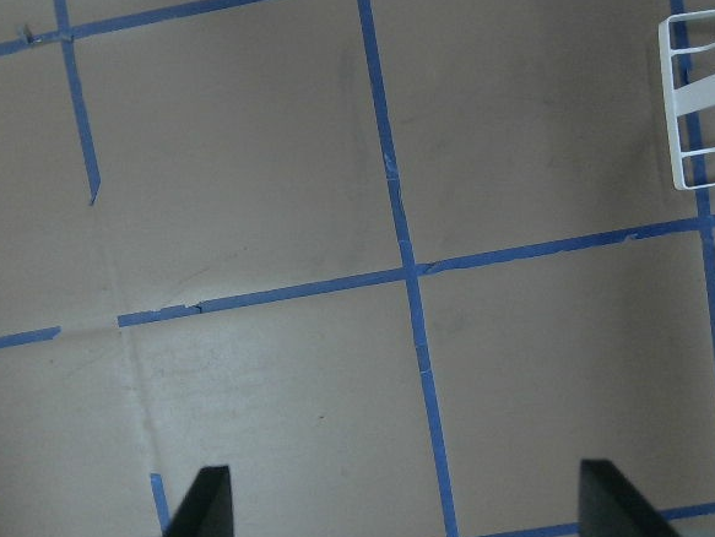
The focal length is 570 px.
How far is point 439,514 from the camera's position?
1.599 feet

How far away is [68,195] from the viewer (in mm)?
478

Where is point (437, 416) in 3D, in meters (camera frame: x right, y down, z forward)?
(0.067, 0.124, 0.479)

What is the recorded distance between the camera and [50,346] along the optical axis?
1.611 feet

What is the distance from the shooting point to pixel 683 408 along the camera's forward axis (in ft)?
1.54

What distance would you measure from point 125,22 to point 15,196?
0.17 metres

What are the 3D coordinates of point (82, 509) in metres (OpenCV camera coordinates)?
(-0.243, 0.214, 0.504)

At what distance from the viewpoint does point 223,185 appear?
0.47 meters

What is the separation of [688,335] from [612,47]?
23.9cm

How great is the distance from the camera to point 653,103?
44.7 centimetres

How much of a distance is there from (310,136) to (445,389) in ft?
0.78

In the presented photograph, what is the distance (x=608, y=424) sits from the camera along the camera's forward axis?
472 mm

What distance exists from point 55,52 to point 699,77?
51.5cm

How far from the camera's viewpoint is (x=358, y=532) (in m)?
0.49

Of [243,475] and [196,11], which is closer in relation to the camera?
[196,11]

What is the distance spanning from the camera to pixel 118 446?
49.7cm

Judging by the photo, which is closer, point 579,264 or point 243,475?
point 579,264

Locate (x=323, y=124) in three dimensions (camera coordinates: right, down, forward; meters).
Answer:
(-0.028, -0.116, 0.461)

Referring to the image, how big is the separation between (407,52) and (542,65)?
10.7 centimetres

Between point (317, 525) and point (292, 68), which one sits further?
point (317, 525)

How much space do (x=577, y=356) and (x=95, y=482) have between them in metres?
0.43
